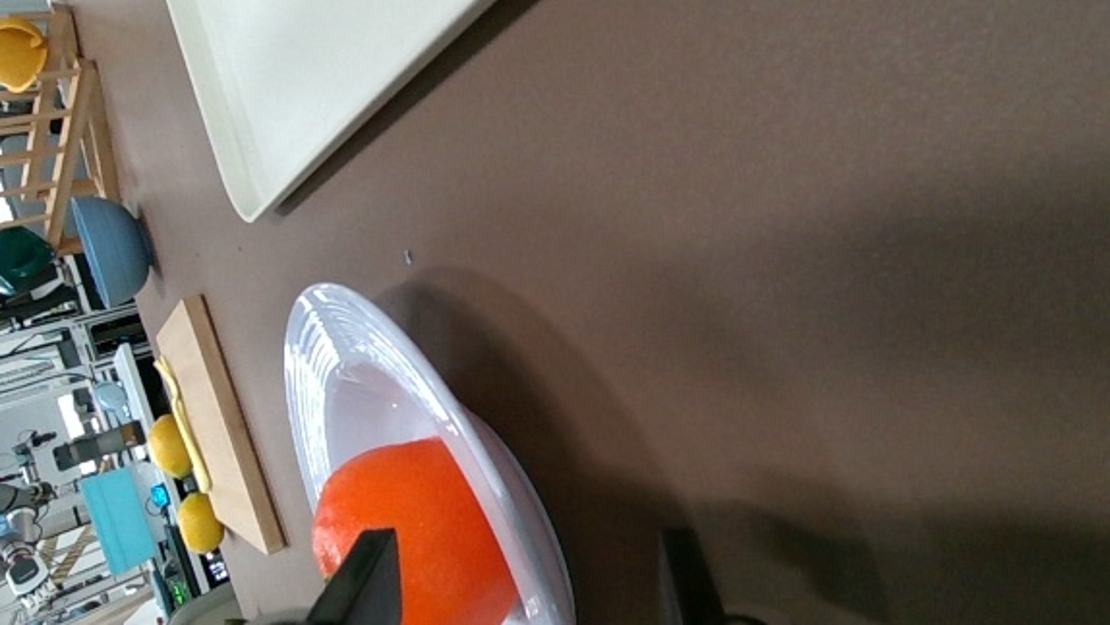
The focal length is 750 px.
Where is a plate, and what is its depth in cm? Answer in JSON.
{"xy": [364, 391], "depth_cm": 28.8}
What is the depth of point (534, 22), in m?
0.18
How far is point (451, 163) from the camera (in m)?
0.23
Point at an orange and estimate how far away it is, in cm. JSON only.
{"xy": [410, 488], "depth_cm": 22.4}
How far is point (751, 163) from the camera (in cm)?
13.9
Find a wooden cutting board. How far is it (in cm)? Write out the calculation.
Position in the image: (244, 505)
Endpoints: (175, 310), (256, 547)
Size in pixels = sqrt((256 - 175)**2 + (547 - 310)**2) = 250 px
True size ~ 23.4 cm
Depth = focal length * true size / size in pixels = 750 * 23.4 / 250 = 70.2 cm
